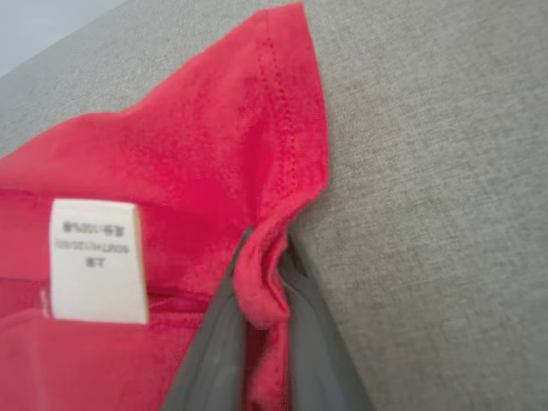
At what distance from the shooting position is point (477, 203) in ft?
0.265

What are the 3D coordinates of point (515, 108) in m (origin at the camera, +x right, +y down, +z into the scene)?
(0.077, -0.031, 0.087)

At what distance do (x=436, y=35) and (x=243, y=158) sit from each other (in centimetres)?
9.2

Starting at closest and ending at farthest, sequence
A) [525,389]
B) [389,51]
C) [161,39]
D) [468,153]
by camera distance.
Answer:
[525,389]
[468,153]
[389,51]
[161,39]

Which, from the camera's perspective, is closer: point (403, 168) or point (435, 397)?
point (435, 397)

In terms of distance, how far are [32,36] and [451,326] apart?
0.675 m

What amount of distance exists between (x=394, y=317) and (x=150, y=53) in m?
0.189

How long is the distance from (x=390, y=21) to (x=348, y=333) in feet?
0.411

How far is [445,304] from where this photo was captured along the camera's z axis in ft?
0.243

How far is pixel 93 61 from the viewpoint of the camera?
196mm

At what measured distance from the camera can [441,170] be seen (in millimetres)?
87

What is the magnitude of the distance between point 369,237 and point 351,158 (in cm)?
2.9

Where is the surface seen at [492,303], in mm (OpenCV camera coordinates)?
(56, 25, 71)

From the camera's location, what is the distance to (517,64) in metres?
0.093

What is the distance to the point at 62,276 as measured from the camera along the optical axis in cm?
7.4

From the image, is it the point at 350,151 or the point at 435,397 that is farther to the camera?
the point at 350,151

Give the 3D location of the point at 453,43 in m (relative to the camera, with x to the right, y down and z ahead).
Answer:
(0.068, -0.062, 0.105)

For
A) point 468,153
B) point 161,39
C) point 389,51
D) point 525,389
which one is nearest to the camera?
point 525,389

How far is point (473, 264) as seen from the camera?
0.075 meters

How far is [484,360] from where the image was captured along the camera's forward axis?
0.221 feet

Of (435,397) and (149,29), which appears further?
(149,29)

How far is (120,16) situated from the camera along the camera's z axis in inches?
8.93
